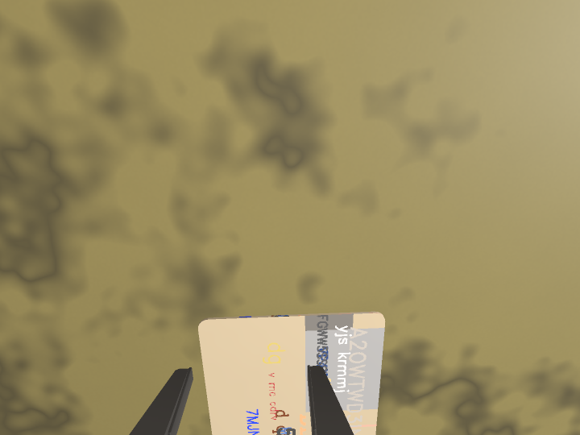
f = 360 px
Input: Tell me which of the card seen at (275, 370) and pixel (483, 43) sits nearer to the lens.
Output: pixel (483, 43)
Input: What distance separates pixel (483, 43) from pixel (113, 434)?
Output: 15.3 cm
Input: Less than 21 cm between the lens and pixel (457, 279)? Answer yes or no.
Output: yes
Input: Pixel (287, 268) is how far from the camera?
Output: 9.8 cm
